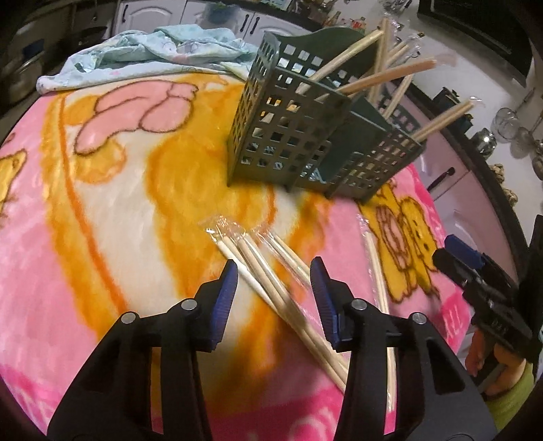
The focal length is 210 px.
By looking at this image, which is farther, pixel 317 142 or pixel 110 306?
pixel 317 142

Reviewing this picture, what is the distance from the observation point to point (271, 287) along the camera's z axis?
141 mm

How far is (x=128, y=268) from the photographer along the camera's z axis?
0.111 metres

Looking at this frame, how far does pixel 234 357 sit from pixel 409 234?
28.2 centimetres

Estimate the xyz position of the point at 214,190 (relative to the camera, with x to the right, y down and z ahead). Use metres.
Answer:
(-0.047, -0.022, 0.170)

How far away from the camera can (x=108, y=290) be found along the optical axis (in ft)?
0.318

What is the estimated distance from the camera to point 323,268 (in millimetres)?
101

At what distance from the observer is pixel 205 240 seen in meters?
0.144

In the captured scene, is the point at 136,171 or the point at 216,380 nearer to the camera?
the point at 216,380

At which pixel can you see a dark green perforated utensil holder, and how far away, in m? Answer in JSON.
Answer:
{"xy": [281, 135], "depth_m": 0.151}

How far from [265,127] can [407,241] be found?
0.811 feet

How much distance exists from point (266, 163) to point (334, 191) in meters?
0.083

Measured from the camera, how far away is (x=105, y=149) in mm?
145

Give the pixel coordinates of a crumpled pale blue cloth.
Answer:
(146, 51)

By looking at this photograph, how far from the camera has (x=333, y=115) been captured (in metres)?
0.135

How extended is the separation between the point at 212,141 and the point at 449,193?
0.578 meters

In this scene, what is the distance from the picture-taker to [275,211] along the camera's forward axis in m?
0.183

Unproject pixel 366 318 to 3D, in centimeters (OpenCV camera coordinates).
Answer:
(3.6, 3.8, 6.6)

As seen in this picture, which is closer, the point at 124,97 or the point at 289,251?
the point at 289,251
